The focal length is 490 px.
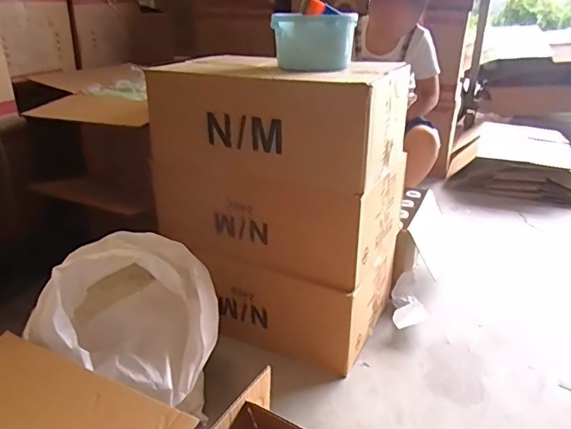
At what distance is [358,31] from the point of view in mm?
2017

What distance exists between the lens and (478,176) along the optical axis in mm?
2578

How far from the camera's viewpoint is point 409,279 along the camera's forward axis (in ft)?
5.47

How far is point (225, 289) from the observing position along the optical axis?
1.38 metres

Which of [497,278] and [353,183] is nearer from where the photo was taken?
[353,183]

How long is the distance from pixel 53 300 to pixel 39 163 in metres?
0.76

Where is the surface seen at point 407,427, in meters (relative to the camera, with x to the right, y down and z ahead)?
(0.286, 0.499, 1.147)

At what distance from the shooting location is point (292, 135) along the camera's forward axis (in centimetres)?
112.9

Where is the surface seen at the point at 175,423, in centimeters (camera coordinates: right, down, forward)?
(-16.2, 30.7, 72.1)

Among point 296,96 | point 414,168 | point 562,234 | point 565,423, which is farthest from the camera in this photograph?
point 562,234

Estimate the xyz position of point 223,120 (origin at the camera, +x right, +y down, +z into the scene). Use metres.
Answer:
(-0.150, -0.227, 1.180)

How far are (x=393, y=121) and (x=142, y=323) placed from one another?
790 millimetres

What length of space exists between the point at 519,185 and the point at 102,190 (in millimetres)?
2043

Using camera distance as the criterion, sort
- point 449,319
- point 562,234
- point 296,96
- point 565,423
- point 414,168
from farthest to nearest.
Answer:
point 562,234, point 414,168, point 449,319, point 565,423, point 296,96

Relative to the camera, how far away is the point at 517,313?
1.54 m

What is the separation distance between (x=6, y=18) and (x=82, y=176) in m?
0.51

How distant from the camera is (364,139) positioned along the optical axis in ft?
3.46

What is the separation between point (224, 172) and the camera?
125.1cm

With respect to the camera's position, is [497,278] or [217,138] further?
[497,278]

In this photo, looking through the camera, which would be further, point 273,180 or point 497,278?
point 497,278

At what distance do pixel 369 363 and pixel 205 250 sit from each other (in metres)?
0.55

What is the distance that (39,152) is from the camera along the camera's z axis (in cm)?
149.2

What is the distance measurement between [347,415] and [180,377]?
430mm
